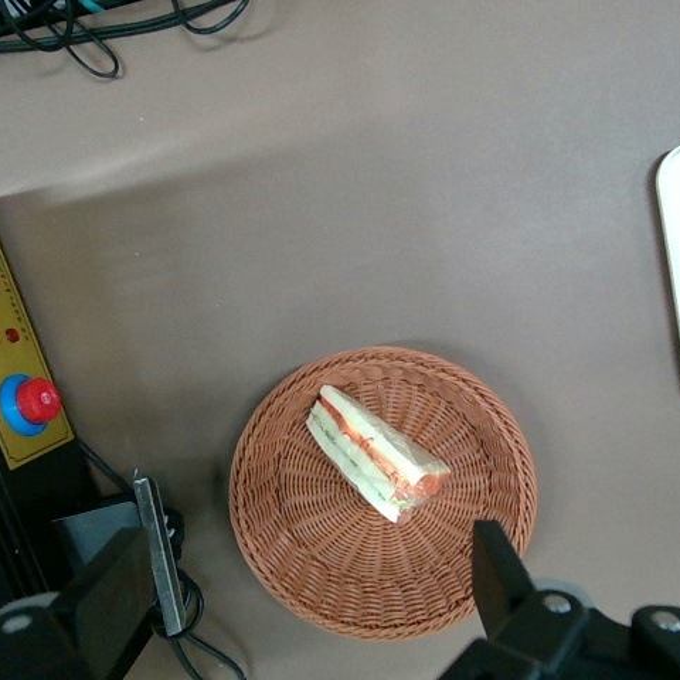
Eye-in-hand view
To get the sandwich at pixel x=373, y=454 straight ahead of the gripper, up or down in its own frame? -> Down.
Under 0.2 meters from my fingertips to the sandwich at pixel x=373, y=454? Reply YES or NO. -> NO.
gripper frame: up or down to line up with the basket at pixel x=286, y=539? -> Down.
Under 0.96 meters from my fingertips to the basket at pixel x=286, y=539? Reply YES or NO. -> YES.
